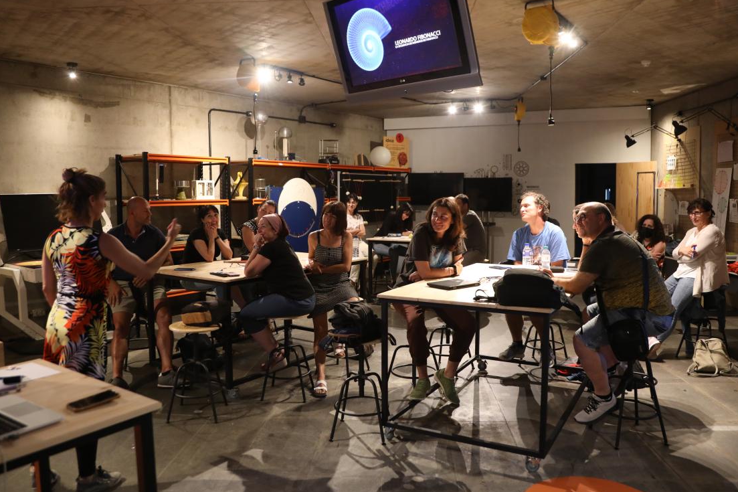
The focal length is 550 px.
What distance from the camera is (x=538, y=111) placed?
34.4ft

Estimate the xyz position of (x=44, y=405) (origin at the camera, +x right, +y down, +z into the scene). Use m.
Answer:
(-1.06, 0.52, 1.80)

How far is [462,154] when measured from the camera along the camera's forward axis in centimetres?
1112

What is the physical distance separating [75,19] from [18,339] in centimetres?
351

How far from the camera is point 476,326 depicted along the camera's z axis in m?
4.42

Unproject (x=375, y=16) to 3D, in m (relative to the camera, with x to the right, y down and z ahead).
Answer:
(0.04, -1.36, 3.25)

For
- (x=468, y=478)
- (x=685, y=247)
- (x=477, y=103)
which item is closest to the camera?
(x=468, y=478)

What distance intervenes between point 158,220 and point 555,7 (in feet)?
17.6

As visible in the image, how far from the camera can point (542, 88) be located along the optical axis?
322 inches

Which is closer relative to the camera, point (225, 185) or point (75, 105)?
point (75, 105)

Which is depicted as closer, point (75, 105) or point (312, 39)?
point (312, 39)

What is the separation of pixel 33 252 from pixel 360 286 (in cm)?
383

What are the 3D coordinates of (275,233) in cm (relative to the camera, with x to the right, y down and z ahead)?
(-71, -10, 418)

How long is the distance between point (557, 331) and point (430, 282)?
320 cm

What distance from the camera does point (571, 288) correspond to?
3.36m

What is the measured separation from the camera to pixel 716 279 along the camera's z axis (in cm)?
517

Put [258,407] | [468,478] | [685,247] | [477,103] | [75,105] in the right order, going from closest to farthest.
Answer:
[468,478] < [258,407] < [685,247] < [75,105] < [477,103]

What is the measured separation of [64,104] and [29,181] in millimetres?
993

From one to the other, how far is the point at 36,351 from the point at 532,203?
495cm

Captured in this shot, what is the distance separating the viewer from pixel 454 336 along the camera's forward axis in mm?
3969

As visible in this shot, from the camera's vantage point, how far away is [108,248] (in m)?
2.60

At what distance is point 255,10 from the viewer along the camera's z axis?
173 inches

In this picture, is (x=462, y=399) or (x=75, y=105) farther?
(x=75, y=105)
